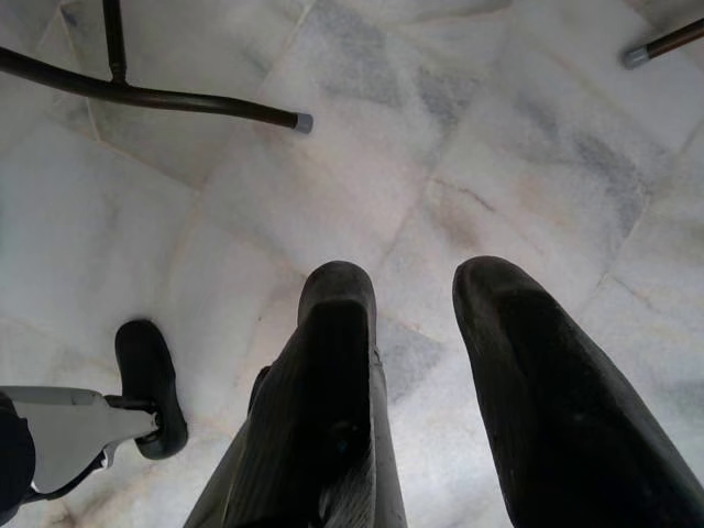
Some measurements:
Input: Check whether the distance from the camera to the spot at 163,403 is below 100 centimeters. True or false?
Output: True
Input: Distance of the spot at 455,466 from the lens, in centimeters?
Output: 62.4 centimeters.
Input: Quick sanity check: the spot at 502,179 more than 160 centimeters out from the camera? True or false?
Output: False
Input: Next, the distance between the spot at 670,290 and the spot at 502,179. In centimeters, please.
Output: They're about 28.4 centimeters apart.
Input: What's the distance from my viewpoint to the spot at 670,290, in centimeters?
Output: That's 62.6 centimeters.
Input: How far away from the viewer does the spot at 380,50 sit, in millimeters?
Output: Its depth is about 634 millimeters.
